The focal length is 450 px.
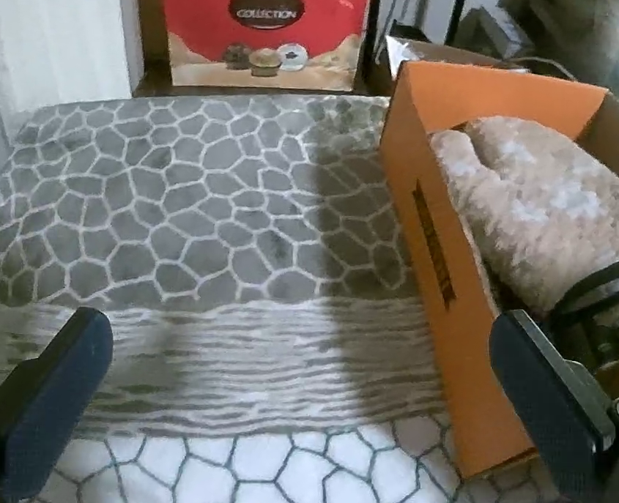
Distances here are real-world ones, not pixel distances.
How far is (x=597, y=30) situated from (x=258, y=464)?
105.9 centimetres

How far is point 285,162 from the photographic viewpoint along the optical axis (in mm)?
385

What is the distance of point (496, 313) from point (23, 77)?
0.479 metres

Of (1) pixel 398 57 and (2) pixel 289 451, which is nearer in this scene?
(2) pixel 289 451

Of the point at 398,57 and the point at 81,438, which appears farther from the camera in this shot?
the point at 398,57

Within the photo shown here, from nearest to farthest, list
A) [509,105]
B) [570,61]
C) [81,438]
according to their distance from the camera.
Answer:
[81,438] → [509,105] → [570,61]

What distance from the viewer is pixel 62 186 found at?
345 millimetres

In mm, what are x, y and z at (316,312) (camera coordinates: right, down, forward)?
(5, 41, 302)

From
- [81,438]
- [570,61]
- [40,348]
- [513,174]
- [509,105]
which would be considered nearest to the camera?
[81,438]

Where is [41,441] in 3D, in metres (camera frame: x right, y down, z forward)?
(-0.050, 0.038, 0.070)

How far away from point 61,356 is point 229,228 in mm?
258

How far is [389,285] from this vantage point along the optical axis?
32.0 cm

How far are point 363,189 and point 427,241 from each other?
10.0cm

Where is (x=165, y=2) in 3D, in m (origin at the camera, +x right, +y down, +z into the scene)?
(-0.225, -0.380, 0.600)

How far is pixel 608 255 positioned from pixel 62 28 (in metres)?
0.591

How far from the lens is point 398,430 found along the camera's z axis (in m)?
0.254

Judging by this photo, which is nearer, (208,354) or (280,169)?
(208,354)

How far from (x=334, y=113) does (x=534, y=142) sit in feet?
0.644

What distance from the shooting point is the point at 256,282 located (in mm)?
311

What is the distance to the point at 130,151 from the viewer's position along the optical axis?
0.376 metres

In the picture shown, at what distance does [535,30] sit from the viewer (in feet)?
2.934

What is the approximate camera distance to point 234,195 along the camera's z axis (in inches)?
14.07

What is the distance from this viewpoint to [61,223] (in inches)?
12.66
